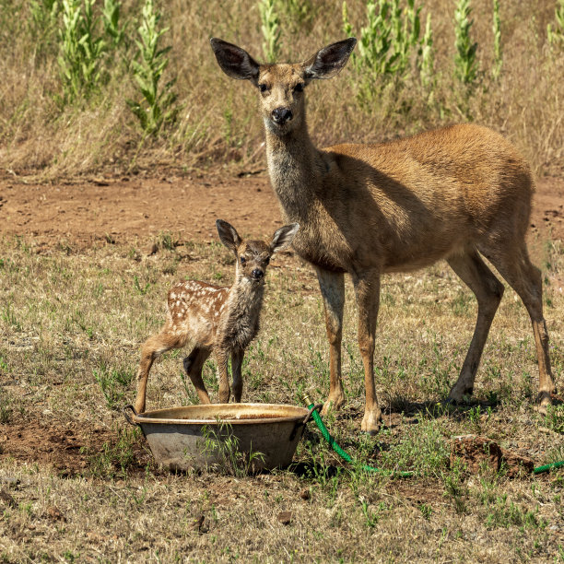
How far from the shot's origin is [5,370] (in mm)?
7867

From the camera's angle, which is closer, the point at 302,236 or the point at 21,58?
the point at 302,236

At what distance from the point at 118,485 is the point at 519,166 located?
434 centimetres

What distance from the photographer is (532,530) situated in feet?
17.5

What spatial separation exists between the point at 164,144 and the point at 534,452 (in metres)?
9.66

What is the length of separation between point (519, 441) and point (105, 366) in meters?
3.39

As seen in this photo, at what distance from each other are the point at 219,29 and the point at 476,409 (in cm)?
1397

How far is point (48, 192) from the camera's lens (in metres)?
13.4

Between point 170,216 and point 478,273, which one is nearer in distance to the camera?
point 478,273

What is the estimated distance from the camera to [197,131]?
15.4 m

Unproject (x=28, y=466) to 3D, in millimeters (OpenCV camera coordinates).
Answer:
(-1576, 1147, 5992)

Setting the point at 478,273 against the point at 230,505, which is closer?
the point at 230,505

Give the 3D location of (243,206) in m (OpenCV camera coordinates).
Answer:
(-0.52, -1.01, 13.02)

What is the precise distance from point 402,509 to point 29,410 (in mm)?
2988

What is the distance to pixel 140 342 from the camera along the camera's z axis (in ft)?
28.8

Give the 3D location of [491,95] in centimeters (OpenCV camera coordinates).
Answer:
(369, -328, 1697)

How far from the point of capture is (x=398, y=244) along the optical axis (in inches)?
296

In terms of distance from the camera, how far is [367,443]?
6535 millimetres

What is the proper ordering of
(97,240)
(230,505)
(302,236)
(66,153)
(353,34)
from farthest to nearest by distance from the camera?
(353,34) > (66,153) > (97,240) > (302,236) > (230,505)

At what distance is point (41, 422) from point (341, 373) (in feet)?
8.37

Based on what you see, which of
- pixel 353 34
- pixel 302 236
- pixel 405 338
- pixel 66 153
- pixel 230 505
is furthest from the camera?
pixel 353 34

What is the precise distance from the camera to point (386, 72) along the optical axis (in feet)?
55.2

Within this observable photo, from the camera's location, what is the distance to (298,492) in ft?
19.3
